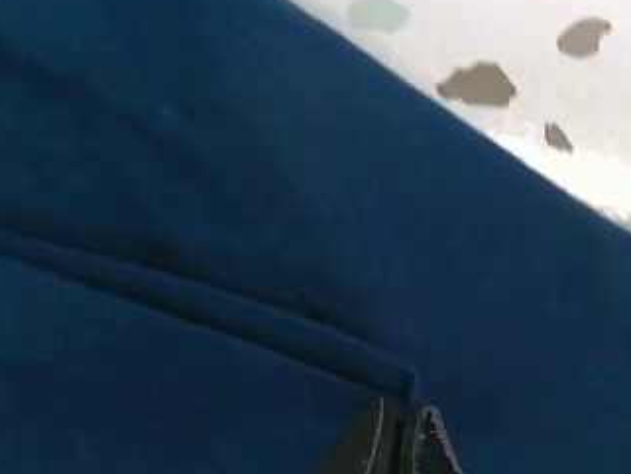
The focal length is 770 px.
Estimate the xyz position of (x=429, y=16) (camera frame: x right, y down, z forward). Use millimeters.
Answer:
(27, -53, 185)

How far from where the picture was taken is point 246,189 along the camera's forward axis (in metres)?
0.174

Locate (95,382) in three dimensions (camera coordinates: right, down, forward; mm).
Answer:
(-49, 33, 181)

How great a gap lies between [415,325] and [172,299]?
0.184 ft

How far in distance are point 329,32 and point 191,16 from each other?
0.029 m

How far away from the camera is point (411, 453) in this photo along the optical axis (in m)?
0.112

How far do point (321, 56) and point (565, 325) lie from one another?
3.32 inches

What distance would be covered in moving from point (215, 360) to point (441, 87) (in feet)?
0.276

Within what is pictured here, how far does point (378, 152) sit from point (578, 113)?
54 mm

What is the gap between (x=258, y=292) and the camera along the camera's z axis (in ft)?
0.599

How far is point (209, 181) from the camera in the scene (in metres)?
0.175

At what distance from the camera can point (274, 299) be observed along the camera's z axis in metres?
0.182

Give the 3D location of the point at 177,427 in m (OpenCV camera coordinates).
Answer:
(-0.032, 0.045, 0.183)

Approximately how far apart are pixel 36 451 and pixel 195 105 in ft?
0.286

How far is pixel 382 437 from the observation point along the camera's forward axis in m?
0.119

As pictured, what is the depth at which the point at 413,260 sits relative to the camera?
6.96 inches

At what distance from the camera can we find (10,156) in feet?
0.588

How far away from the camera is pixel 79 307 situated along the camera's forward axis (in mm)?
180
